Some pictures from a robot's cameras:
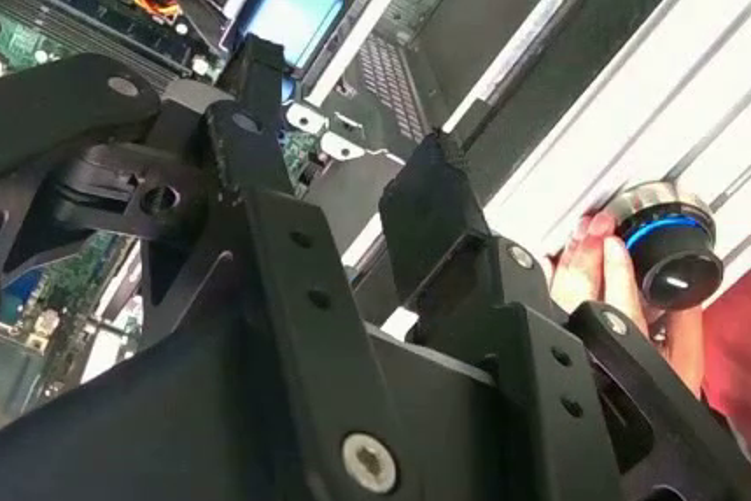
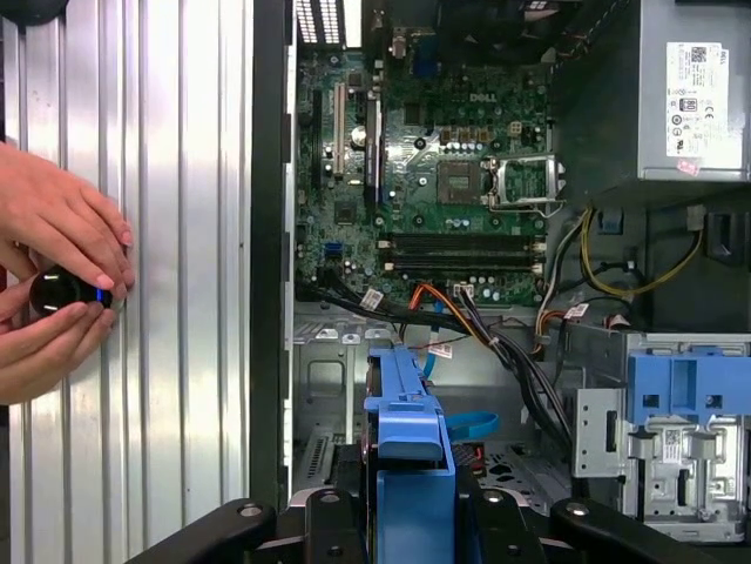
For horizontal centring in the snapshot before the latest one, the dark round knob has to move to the left.
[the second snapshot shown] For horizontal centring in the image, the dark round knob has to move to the right.
